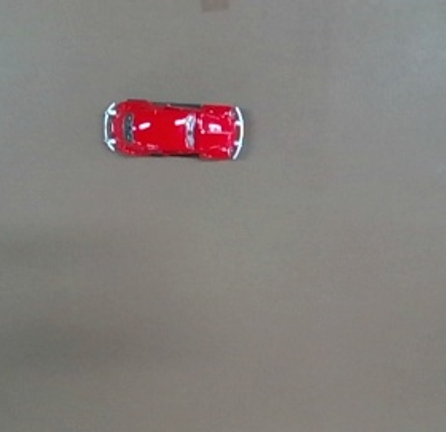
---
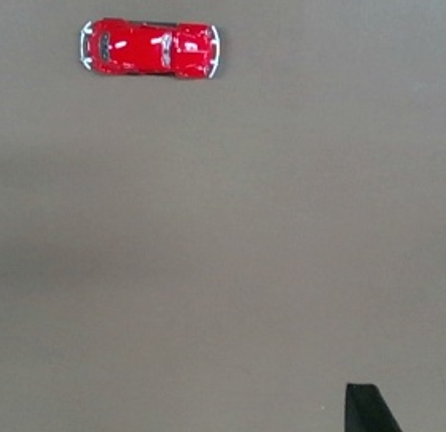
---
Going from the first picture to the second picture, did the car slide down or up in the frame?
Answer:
up
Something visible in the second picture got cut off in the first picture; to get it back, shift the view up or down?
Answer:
down
